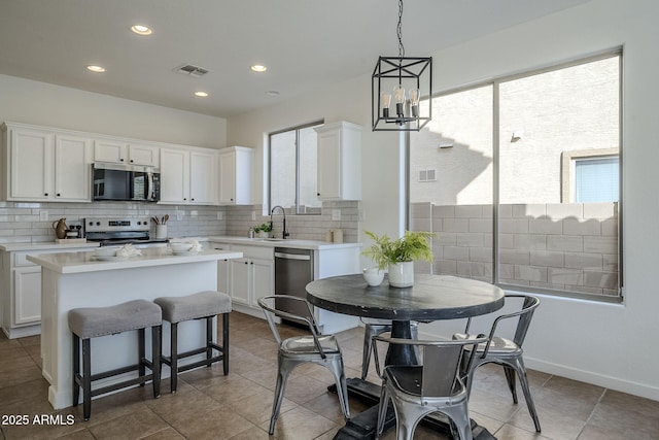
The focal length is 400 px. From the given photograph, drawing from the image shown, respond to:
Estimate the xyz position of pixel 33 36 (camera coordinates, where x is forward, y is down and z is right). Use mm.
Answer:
(3535, -1611, -2602)

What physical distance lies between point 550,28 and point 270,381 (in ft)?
11.6

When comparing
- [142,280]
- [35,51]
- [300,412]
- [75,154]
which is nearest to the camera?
[300,412]

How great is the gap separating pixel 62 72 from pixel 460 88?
4233 millimetres

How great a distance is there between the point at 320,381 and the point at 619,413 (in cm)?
194

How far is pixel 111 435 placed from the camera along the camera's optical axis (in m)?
2.26

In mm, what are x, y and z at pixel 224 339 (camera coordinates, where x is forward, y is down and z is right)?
(3105, 922, -807)

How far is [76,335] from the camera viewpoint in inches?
98.0

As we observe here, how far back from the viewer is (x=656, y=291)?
2.74 m

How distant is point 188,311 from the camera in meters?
2.84

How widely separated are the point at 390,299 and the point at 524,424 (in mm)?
1175

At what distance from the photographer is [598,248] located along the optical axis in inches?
121

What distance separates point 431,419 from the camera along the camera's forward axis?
2.32 meters

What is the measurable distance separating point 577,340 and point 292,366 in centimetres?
225

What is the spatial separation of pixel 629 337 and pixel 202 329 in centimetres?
320

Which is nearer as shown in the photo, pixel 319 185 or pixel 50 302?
pixel 50 302

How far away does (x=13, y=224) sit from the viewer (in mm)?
4531

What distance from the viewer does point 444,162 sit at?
4.00 m

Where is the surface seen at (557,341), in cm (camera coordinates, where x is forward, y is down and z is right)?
(316, 95, 179)

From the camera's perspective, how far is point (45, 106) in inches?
187

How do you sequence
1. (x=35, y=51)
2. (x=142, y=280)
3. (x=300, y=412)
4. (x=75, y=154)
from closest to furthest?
(x=300, y=412) < (x=142, y=280) < (x=35, y=51) < (x=75, y=154)

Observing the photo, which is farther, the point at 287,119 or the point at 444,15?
the point at 287,119
